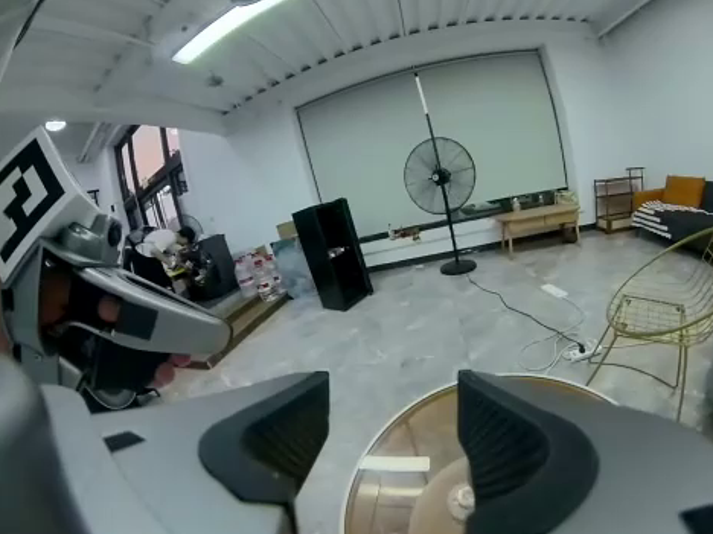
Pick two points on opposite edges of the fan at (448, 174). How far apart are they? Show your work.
Actual size ≈ 72.4 cm
Endpoints: (404, 175), (474, 174)
Size in pixels = √((474 - 404)² + (175 - 174)²) = 70 px
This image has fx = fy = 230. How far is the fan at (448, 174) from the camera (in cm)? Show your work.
Depth = focal length · actual size / size in pixels = 230 · 72.4 / 70 = 237.9 cm
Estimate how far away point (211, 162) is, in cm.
308.5
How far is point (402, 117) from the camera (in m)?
2.748
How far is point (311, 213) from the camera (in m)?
1.969
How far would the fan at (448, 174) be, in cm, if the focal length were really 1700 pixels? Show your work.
Depth = focal length · actual size / size in pixels = 1700 · 72.4 / 70 = 1758.3 cm
